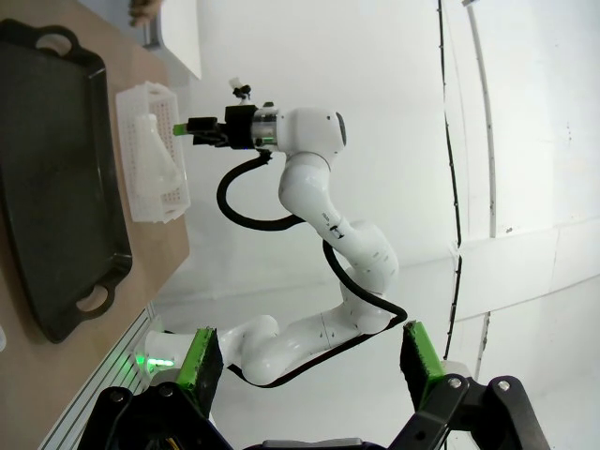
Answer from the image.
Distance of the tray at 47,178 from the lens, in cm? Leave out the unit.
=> 36.1
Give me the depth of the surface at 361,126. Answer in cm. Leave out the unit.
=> 139.8
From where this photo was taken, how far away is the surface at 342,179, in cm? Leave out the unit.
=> 146.1
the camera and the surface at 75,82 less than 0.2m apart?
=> no
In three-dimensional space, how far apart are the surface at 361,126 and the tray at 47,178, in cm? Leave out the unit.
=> 125.5
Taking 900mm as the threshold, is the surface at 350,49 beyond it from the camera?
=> yes
